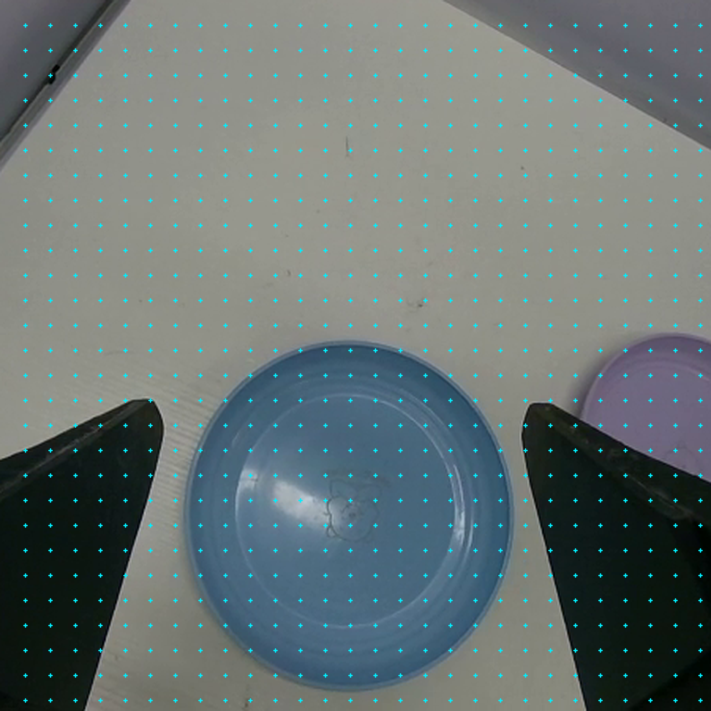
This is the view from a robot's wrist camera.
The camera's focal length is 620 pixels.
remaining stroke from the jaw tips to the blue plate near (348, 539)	2.5 inches.
